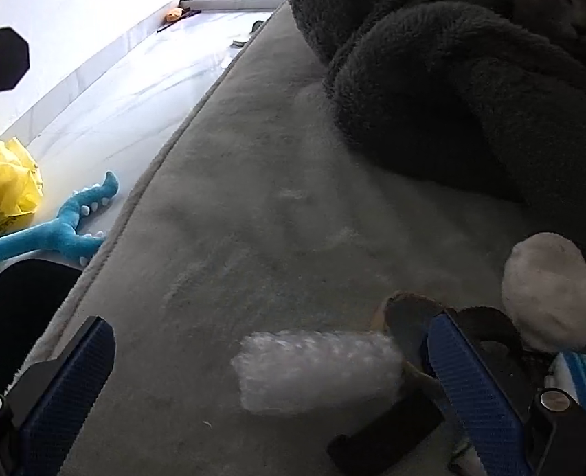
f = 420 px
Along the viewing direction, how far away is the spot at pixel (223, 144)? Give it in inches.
12.3 inches
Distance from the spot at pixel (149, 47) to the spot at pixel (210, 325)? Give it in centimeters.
176.5 centimeters
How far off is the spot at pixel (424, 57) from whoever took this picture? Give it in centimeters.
22.6 centimeters
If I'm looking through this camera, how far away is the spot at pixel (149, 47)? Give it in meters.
1.624 meters
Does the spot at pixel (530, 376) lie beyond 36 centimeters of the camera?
No
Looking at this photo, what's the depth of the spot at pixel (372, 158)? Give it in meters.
0.297 meters
